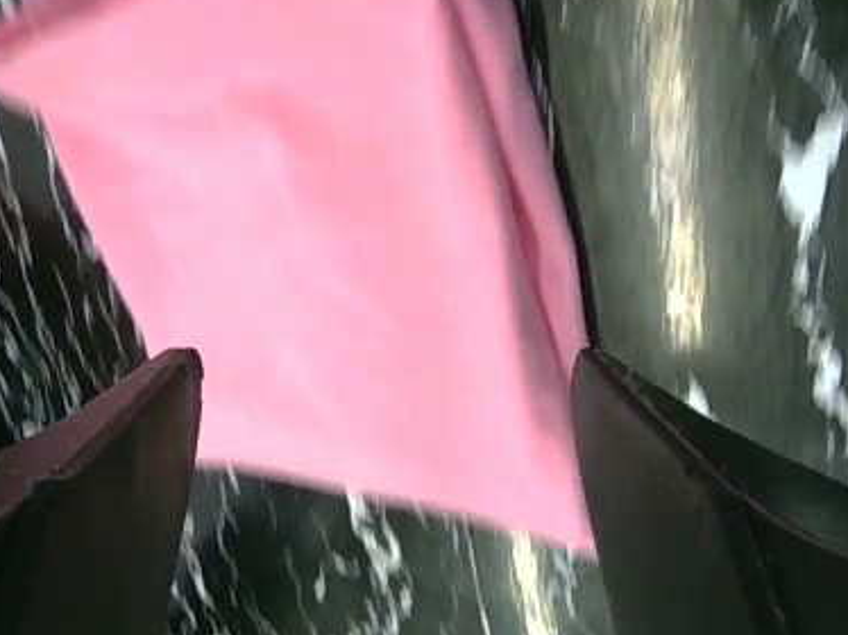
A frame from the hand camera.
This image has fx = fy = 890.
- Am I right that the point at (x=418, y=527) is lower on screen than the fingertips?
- Yes.
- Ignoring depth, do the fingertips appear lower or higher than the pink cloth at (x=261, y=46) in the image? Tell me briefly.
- In the image, the fingertips appear lower than the pink cloth at (x=261, y=46).
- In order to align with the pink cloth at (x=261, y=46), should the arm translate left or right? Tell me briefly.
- Left!
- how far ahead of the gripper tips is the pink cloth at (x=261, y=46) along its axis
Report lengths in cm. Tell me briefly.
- 13.5 centimeters forward.
